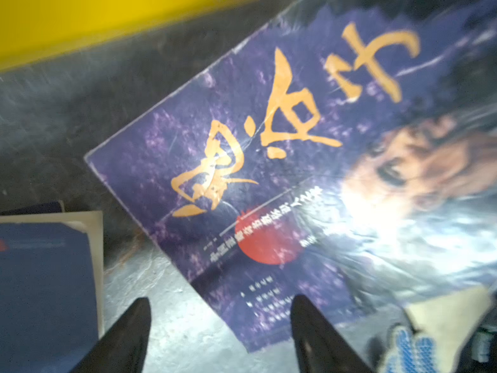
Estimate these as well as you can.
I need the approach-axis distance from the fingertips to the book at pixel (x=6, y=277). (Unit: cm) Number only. 1.0
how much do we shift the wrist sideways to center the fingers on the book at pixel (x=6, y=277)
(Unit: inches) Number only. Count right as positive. -3.7
